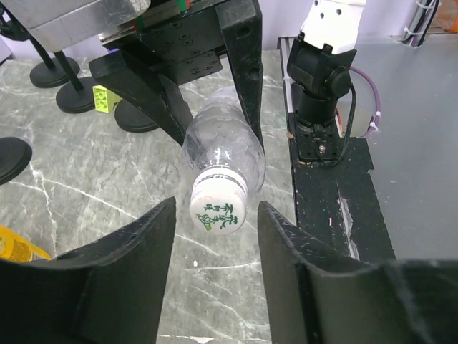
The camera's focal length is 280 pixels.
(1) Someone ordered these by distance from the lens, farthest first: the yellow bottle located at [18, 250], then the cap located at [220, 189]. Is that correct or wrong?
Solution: Correct.
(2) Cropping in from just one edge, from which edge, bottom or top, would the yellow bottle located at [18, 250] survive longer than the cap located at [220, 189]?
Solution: Top.
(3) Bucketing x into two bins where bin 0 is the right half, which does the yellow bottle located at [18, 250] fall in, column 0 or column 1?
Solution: Column 1.
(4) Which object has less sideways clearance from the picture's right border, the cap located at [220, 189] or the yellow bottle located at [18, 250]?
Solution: The cap.
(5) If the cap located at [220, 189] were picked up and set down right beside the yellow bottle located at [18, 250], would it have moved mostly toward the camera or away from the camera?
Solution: Away from the camera.
